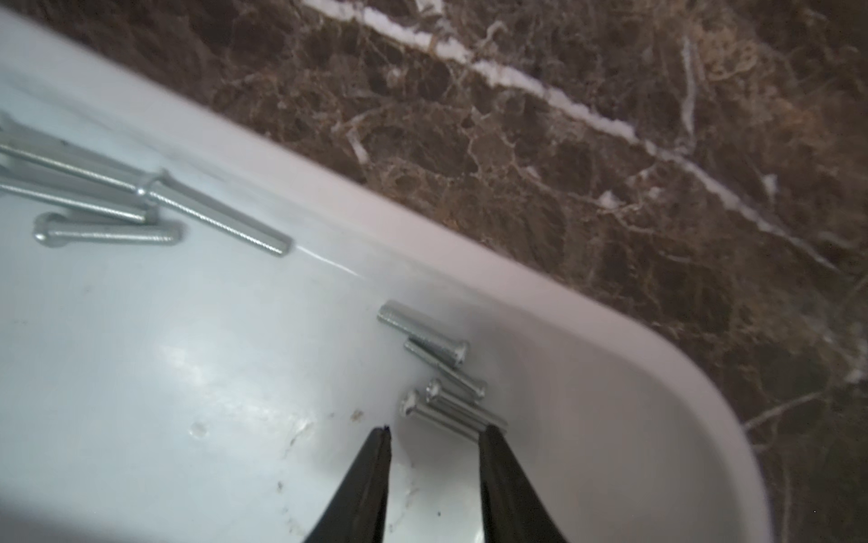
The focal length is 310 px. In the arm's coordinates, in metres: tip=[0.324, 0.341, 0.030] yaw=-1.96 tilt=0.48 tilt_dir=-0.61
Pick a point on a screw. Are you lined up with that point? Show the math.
Screw: at (474, 385)
Where the gripper would land: (427, 425)
Offset right in the image ≈ 0.017 m
Offset up in the image ≈ 0.012 m
Image right, in the arm's axes = (cos(yaw), sin(yaw)) = (cos(-1.96), sin(-1.96)) = (-0.379, -0.925)
Image up, in the arm's axes = (-sin(yaw), cos(yaw)) = (0.925, -0.379)
Move = offset right * image right + offset up * image up = 0.017 * (-0.379, -0.925) + 0.012 * (0.925, -0.379) = (0.005, -0.020) m
New position = tip + move = (0.324, 0.341) + (0.005, -0.020) = (0.329, 0.321) m
Length of the move = sqrt(0.005^2 + (-0.020)^2) = 0.021 m
Lined up (within 0.02 m)? 0.021 >= 0.02, so no
